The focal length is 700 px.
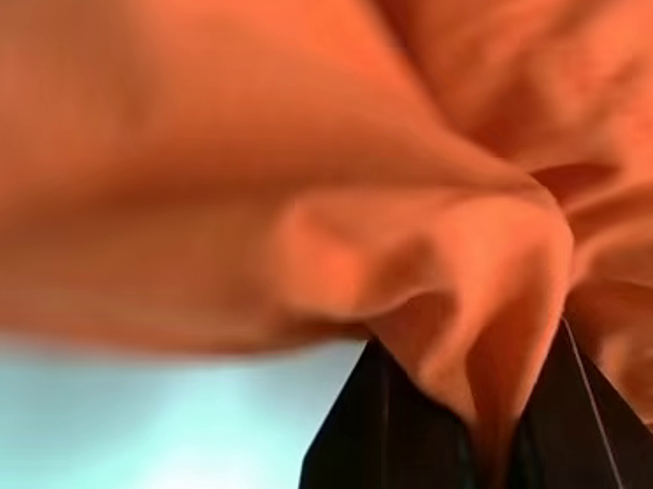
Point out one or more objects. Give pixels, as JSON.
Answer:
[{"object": "orange cloth", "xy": [443, 156]}]

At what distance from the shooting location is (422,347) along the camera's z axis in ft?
0.21

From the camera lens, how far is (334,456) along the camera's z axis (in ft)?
0.20

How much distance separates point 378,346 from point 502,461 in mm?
16

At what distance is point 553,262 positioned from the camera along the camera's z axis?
66 mm

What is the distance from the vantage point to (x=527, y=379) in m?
0.06

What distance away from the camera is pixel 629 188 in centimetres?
8.3

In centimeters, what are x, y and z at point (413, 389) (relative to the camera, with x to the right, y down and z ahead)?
(0.8, 1.3, 6.4)

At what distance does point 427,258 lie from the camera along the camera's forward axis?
0.06 meters

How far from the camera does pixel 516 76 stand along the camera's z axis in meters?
0.08

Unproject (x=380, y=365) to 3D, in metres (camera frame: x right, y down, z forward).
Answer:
(0.005, 0.011, 0.064)

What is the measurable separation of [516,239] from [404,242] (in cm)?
1.1

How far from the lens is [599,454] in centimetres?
6.0

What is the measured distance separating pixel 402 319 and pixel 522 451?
0.02 m
